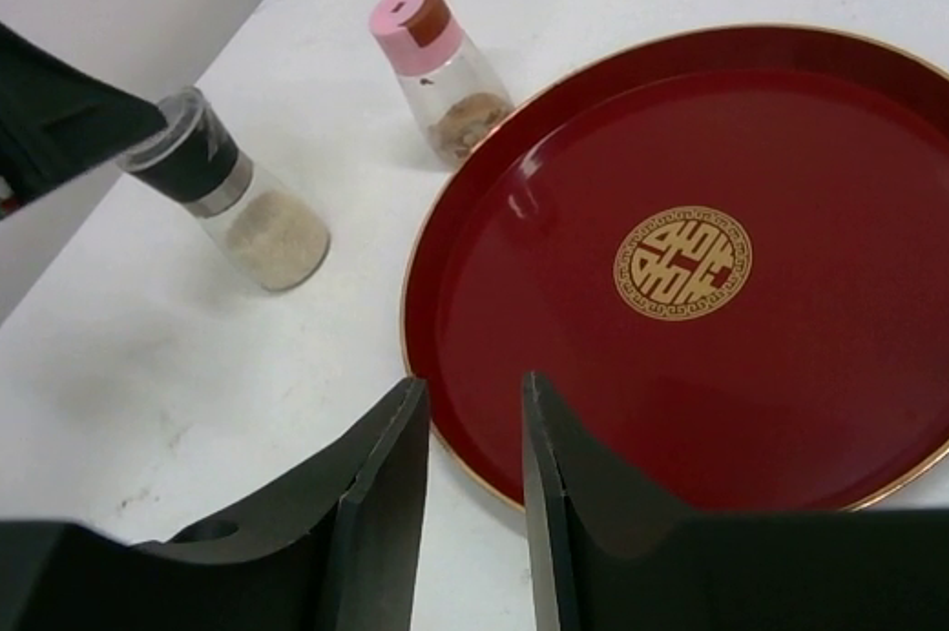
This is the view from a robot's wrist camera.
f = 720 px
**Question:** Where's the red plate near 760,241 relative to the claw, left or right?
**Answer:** right

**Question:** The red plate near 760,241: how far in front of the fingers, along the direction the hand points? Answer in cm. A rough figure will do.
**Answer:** 17 centimetres

